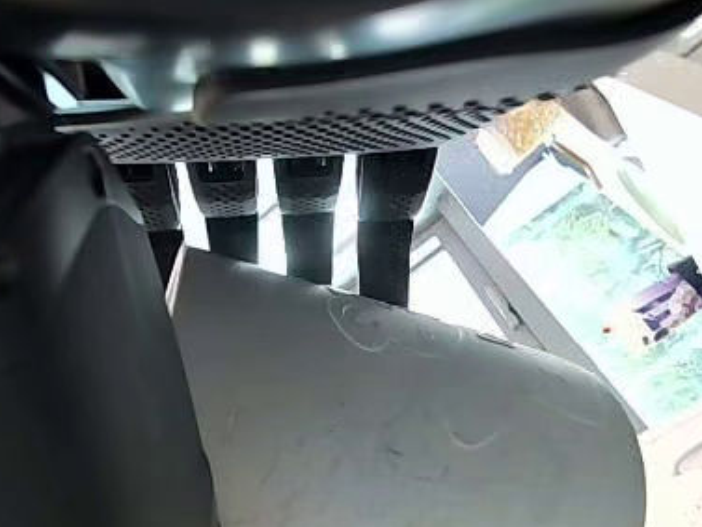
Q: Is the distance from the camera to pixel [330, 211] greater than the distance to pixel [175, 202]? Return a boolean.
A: true
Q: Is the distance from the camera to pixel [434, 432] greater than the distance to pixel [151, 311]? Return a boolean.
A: true
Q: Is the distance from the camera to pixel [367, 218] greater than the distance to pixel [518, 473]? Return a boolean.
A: true
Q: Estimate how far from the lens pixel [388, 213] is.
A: 125 millimetres
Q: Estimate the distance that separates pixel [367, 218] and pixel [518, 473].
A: 60 millimetres
